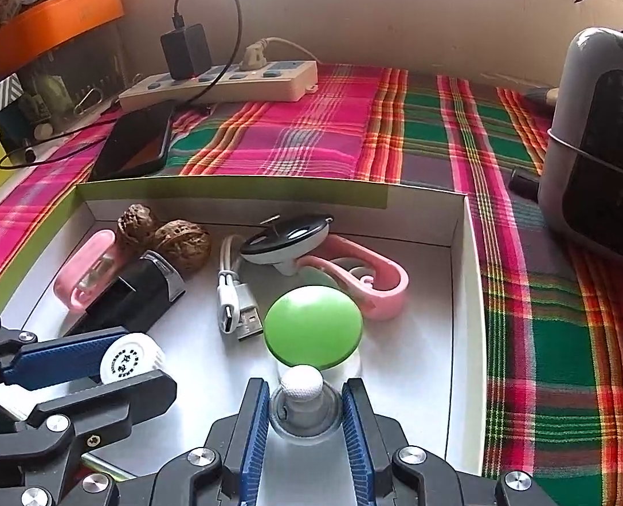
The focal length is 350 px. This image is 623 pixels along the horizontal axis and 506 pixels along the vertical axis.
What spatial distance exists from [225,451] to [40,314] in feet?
0.562

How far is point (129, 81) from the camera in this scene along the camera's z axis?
0.515 m

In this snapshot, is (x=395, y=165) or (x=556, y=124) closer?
(x=556, y=124)

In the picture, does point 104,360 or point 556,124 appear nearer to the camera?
point 104,360

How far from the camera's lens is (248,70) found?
1.177 ft

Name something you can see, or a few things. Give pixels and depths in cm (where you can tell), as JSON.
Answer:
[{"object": "green-topped button", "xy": [312, 322], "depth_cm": 11.5}, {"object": "orange tray", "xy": [46, 25]}]

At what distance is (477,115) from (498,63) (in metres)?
0.155

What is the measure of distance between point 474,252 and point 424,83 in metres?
0.321

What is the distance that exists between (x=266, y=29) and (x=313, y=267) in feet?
1.428

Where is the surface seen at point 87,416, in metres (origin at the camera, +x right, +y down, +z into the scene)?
(-0.070, 0.049, 0.084)

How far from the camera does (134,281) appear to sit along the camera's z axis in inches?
5.86

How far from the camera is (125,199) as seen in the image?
0.202m

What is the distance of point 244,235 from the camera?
0.190 meters

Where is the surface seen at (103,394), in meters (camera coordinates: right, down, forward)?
(-0.067, 0.043, 0.091)

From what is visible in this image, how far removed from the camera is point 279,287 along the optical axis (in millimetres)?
165

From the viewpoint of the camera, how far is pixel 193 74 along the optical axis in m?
0.370

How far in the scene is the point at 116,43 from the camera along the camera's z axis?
1.503 ft

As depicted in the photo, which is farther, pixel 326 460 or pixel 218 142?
pixel 218 142
